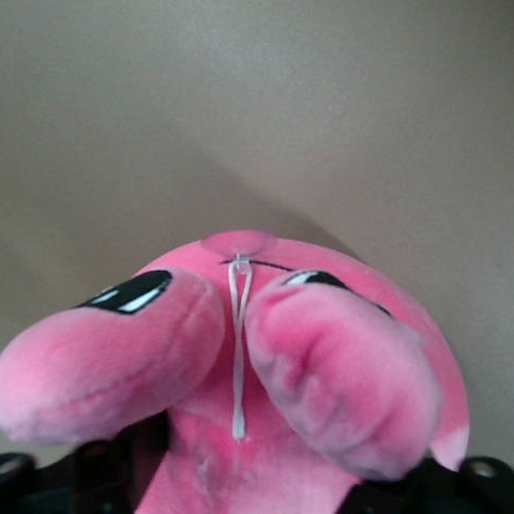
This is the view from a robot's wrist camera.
What's the left-right and up-down distance between where the gripper is pointing and the toy @ [303, 379]?
A) right by 0.5 inches, down by 1.3 inches
B) right by 0.5 inches, up by 1.3 inches
Answer: B
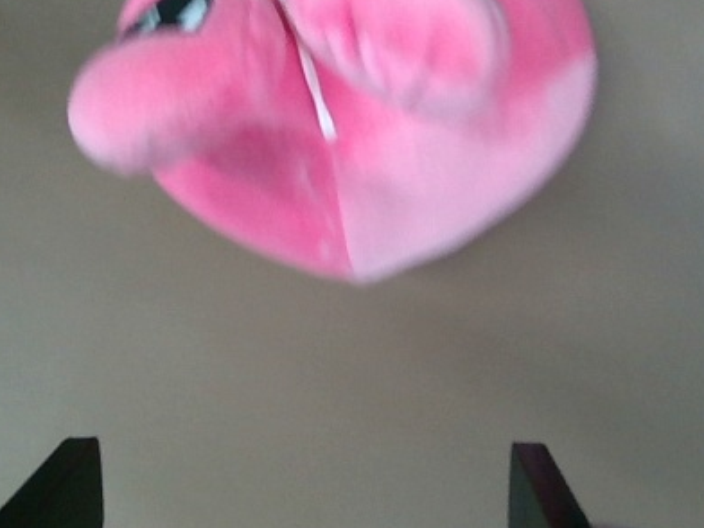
What's the left-right and up-down distance between where the gripper is pointing and the toy @ [347, 69]?
A) right by 0.3 inches, up by 3.6 inches
B) right by 0.3 inches, down by 3.6 inches
Answer: A
